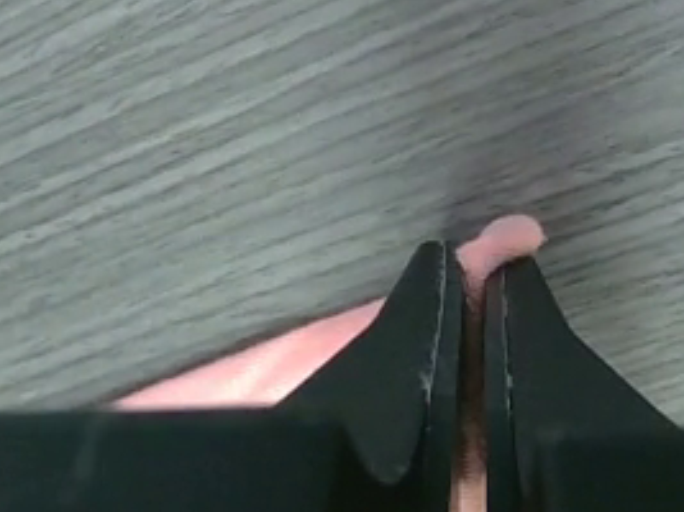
**Depth of the surface at (513, 119) from the viewer? [centimeters]**
14.3

**Looking at this photo, what's the depth of the surface at (680, 44)? [centimeters]**
13.2

**Depth of the surface at (595, 185) from the viewer? [centimeters]**
14.3

**distance from the surface at (595, 185) to the surface at (513, 119)? [centimeters]**
1.5

**What distance separates the surface at (495, 116) from the camera? [centimeters]**
14.4

**If I'm looking through this camera, how far away is the surface at (439, 88)? [centimeters]**
14.5

**What is the depth value of the surface at (411, 252)? [centimeters]**
15.6

